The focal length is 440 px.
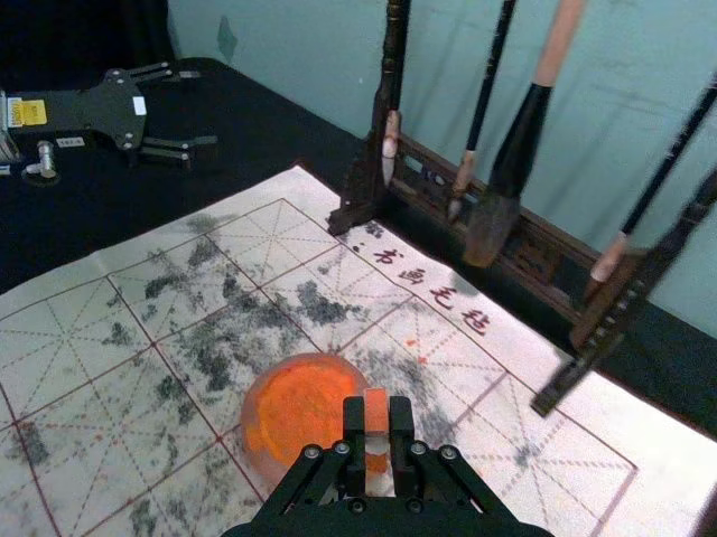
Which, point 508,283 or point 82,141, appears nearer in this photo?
point 82,141

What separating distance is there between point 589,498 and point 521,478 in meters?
0.04

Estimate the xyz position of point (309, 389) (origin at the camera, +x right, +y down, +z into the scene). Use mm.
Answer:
(-32, 84, 307)

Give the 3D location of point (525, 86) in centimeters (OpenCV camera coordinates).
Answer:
(15.6, -16.8, 40.3)

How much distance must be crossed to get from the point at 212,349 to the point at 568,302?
0.884ft

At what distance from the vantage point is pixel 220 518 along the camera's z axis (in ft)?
0.86

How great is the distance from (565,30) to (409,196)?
197mm

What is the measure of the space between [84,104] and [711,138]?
1.541 ft

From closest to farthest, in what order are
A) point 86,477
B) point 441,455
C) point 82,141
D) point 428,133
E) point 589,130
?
point 441,455 → point 86,477 → point 82,141 → point 589,130 → point 428,133

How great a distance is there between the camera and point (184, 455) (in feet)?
0.94

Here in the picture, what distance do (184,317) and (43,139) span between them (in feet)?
0.56

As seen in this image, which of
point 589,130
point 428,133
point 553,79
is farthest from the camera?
point 428,133

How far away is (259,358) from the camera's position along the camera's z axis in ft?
1.12

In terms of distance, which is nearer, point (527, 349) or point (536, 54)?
point (527, 349)

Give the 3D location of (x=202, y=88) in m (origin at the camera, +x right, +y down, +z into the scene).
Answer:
(-0.240, -0.281, 0.685)

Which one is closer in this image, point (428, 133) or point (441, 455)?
point (441, 455)

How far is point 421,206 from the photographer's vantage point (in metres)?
0.39

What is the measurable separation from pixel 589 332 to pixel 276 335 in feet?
0.76

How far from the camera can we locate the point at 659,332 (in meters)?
0.37

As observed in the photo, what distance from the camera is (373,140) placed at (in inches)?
15.80

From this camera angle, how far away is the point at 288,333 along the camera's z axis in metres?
0.36

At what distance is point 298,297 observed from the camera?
1.272 feet

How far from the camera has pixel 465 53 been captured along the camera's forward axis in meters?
0.43
